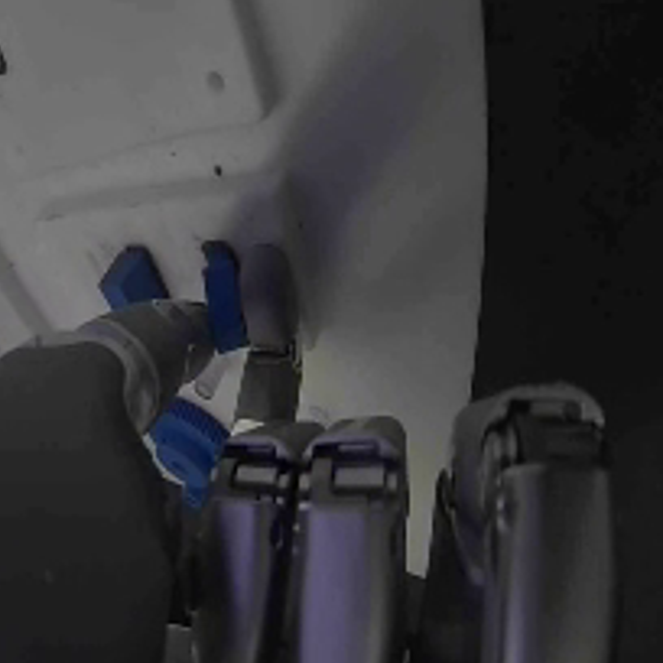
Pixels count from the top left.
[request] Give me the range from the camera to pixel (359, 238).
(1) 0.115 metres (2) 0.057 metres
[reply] (1) 0.115 metres
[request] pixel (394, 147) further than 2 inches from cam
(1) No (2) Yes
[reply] (2) Yes
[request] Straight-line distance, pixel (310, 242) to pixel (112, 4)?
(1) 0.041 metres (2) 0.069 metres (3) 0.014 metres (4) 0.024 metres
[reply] (2) 0.069 metres
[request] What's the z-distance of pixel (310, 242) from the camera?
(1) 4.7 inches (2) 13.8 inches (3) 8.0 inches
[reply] (1) 4.7 inches
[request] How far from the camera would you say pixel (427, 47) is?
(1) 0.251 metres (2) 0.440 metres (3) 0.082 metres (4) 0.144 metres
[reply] (3) 0.082 metres
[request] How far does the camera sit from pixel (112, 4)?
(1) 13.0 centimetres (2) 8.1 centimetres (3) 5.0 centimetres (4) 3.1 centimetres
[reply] (2) 8.1 centimetres
